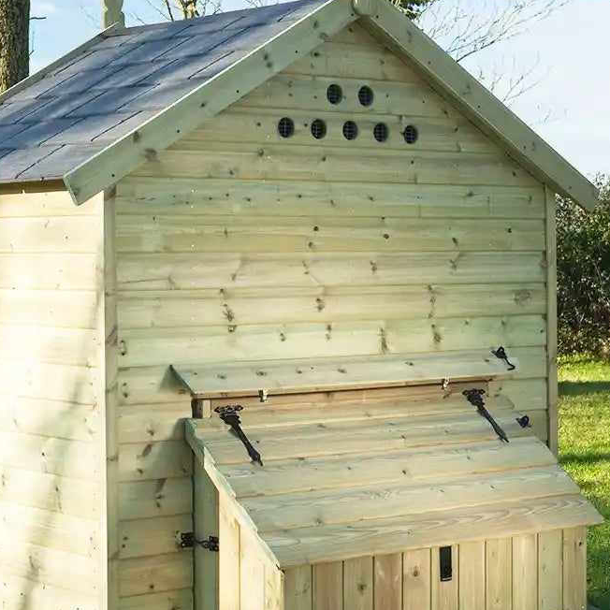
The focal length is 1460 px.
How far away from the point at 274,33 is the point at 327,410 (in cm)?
163

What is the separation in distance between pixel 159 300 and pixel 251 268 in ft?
1.56

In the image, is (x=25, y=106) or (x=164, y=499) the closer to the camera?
(x=164, y=499)

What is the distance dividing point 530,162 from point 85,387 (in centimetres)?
251

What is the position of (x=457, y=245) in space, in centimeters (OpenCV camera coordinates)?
(70, -27, 676)

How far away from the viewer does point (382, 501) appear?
5855 mm

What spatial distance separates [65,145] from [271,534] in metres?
1.78

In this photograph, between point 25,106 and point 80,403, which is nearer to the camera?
point 80,403

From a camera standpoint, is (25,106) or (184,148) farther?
(25,106)

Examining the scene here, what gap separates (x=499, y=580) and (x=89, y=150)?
8.02 ft

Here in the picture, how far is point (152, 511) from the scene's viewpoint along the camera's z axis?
18.8ft

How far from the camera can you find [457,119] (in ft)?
22.3

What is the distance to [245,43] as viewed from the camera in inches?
248

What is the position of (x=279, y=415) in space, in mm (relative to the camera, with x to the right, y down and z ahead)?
(-106, 459, 6015)

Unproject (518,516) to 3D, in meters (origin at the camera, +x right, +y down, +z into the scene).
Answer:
(0.90, 0.90, 6.17)

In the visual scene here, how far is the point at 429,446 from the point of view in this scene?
20.5 ft

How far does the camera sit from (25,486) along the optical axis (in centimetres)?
602

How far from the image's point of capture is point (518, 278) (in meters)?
7.04

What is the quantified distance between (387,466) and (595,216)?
1652 centimetres

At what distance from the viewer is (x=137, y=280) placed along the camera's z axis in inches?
222

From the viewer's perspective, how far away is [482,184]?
6.88 meters
